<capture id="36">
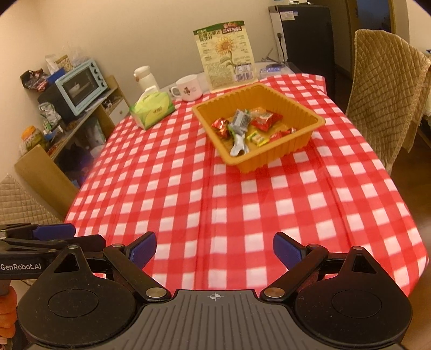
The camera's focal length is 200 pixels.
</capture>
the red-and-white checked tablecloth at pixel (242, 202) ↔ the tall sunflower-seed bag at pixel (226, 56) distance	58 cm
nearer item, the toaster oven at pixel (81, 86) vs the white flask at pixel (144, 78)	The white flask
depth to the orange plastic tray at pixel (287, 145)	36 cm
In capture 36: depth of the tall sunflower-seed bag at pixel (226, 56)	63 cm
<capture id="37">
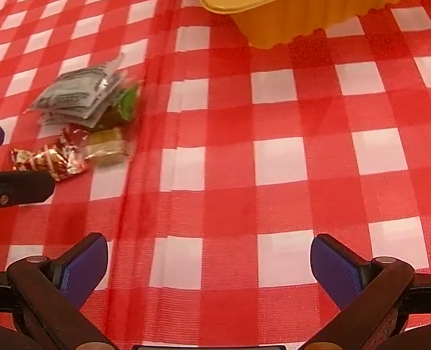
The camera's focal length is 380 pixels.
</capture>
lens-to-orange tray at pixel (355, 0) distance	24 cm
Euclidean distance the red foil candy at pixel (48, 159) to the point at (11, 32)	23 cm
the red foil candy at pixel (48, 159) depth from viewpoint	23 cm
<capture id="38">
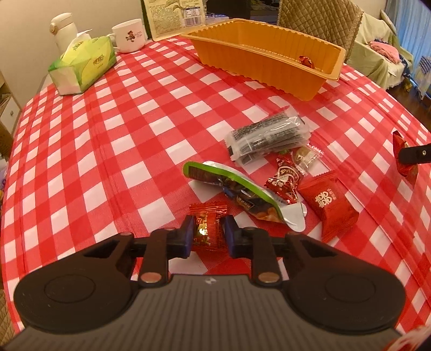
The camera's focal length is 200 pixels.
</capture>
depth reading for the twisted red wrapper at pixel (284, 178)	17 cm
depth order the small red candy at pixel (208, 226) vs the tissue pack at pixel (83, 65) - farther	The tissue pack
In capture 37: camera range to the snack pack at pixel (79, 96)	23 cm
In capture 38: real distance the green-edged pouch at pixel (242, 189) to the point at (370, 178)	17 cm
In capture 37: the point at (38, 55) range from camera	32 cm
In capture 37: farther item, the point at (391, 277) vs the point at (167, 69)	The point at (167, 69)
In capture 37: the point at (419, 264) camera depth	17 cm
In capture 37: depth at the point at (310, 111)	23 cm
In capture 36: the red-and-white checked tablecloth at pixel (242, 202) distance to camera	35 cm
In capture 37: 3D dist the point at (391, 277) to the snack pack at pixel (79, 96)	20 cm
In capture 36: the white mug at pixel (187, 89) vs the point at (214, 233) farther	The white mug at pixel (187, 89)
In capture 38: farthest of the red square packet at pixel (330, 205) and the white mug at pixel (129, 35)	The white mug
